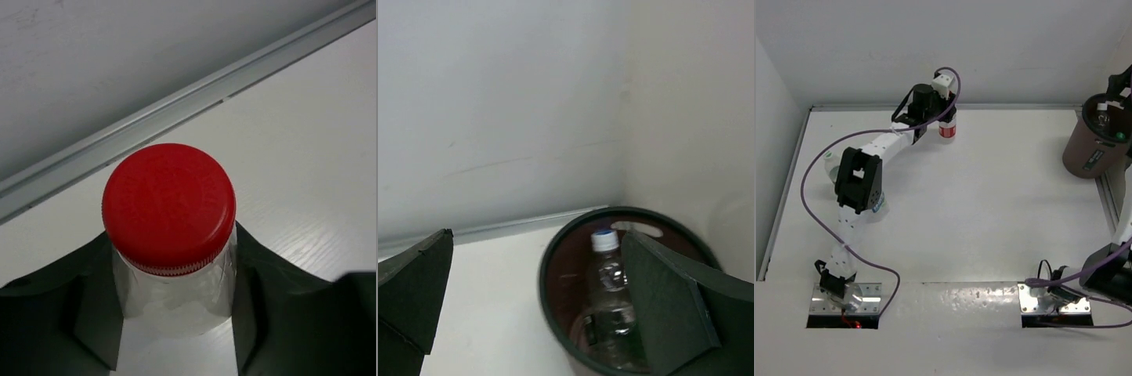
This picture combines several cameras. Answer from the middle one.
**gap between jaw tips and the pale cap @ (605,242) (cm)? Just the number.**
25.3

